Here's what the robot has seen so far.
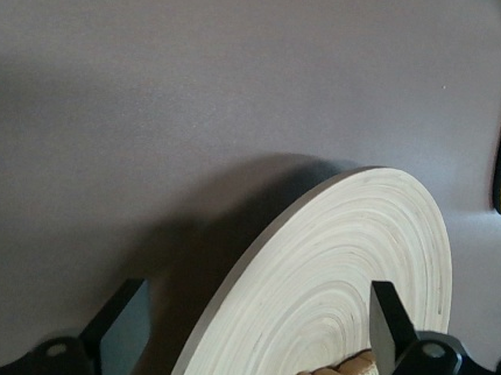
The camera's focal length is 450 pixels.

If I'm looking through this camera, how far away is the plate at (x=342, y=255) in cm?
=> 31.2 cm
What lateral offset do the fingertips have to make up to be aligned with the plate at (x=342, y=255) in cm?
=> right 4.8 cm
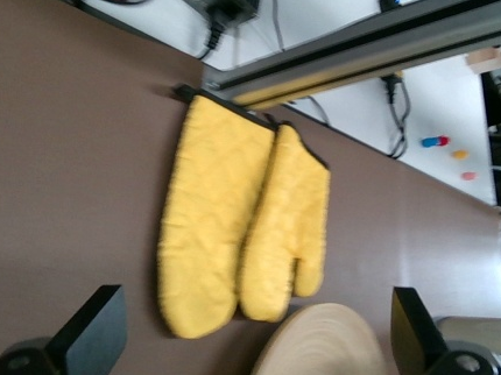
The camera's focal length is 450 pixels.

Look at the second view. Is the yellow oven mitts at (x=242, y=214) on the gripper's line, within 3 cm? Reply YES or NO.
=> NO
